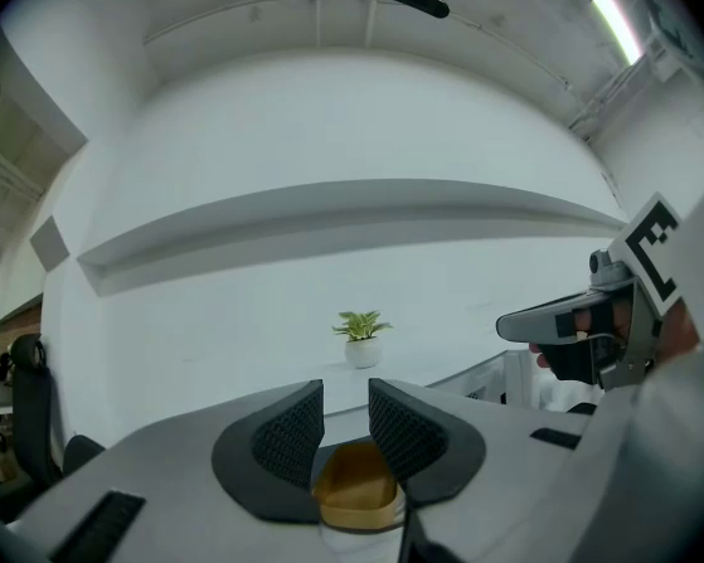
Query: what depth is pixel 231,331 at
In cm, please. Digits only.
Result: 52.4
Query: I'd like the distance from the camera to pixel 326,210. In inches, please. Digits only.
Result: 25.1
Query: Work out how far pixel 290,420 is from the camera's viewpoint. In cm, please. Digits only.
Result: 7.1
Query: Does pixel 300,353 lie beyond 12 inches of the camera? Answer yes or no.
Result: Yes
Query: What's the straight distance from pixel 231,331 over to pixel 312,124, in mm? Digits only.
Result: 778
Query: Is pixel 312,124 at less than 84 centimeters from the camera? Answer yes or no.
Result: Yes
